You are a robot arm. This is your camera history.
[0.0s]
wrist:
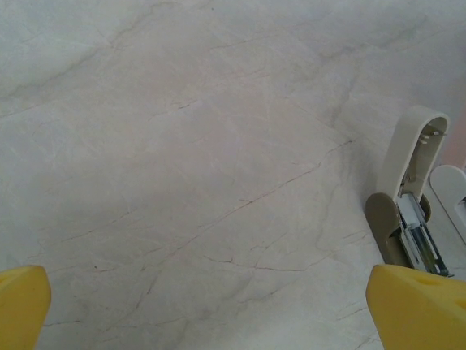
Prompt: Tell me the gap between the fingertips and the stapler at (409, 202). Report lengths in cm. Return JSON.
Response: {"result_cm": 16.4}

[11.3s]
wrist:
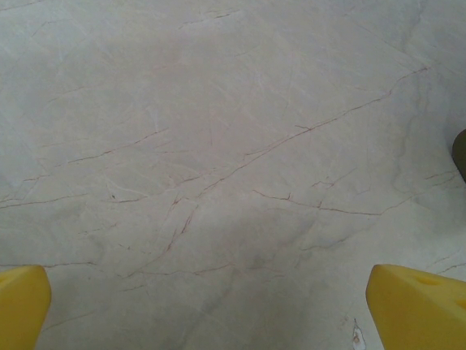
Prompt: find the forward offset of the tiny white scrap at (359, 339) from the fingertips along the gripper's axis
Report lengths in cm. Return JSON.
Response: {"result_cm": 1.2}

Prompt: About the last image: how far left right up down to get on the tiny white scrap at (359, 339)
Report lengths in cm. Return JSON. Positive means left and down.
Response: {"left_cm": -5.9, "down_cm": 4.4}

